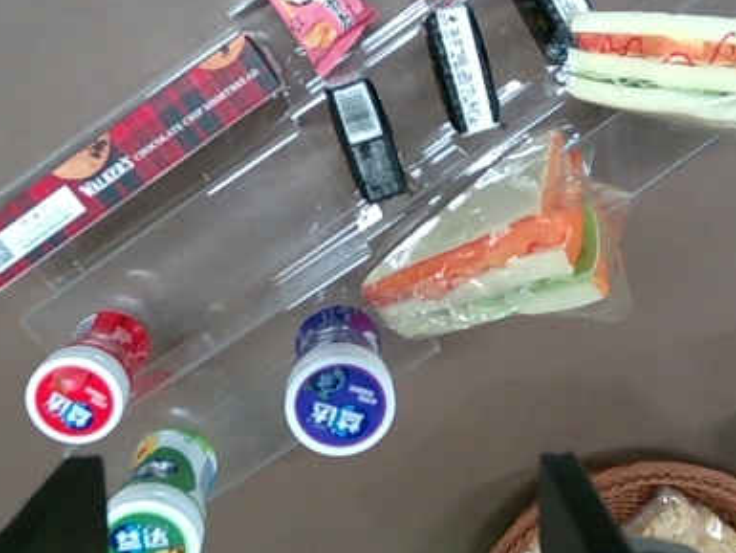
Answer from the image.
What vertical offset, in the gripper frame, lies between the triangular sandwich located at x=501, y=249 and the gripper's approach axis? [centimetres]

Nudge it 0.7 centimeters up.

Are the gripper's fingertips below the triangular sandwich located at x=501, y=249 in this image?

Yes.

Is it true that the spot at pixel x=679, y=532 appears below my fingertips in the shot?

Yes.

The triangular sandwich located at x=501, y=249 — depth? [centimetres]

35.5 centimeters.

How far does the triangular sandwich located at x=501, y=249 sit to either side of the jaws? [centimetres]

Approximately 6.9 centimeters to the right.

